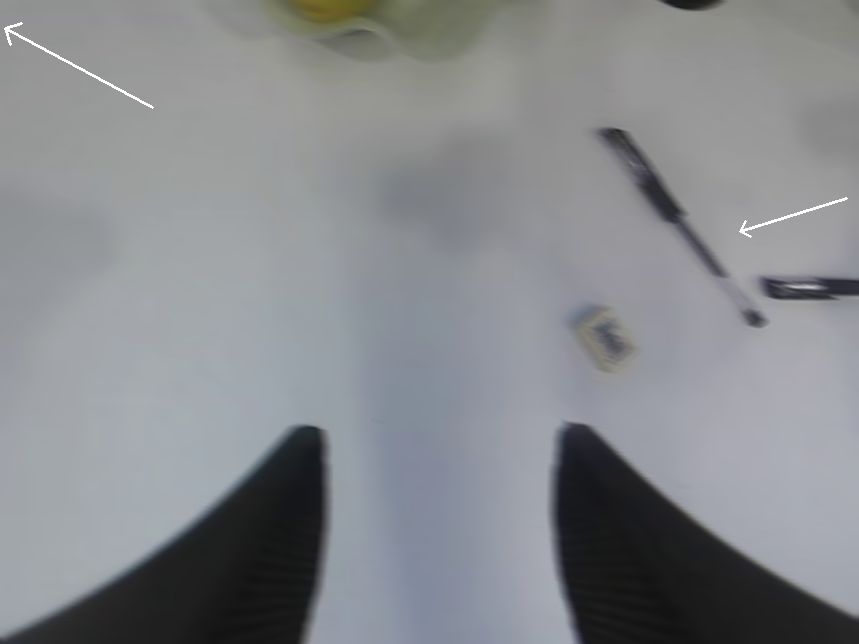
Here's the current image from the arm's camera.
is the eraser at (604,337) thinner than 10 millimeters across no
